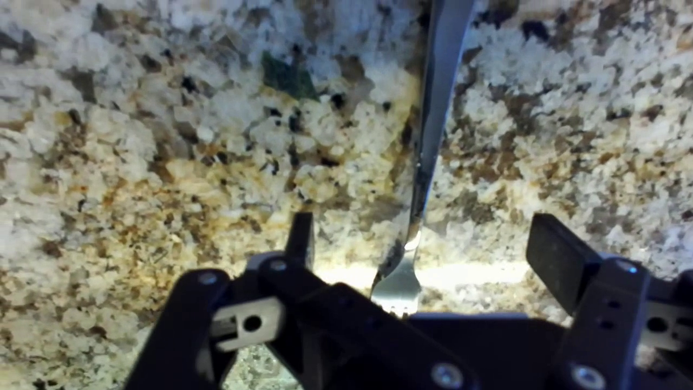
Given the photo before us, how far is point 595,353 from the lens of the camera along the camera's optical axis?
7.3 centimetres

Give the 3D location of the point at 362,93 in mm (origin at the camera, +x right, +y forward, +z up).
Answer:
(5, 162, 42)

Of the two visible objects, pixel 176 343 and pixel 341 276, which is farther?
pixel 341 276

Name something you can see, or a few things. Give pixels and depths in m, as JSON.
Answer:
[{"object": "fork", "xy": [435, 108], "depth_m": 0.166}, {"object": "granite counter", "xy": [189, 135], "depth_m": 0.163}]

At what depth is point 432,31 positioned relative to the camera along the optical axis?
155 millimetres

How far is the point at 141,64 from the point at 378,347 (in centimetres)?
13.9

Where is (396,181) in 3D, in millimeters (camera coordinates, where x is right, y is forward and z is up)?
(21, 177, 7)

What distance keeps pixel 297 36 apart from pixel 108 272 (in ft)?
0.444

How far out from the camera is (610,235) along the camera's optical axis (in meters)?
0.196

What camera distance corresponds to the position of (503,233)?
19.0 cm

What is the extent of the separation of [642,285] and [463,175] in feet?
0.277

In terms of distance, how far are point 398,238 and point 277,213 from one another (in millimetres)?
57

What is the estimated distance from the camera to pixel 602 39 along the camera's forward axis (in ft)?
0.530

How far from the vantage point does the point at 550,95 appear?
0.168 meters

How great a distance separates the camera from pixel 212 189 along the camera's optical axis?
172mm

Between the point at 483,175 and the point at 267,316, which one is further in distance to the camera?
the point at 483,175

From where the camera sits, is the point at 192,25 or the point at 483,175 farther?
the point at 483,175

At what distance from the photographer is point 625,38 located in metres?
0.162
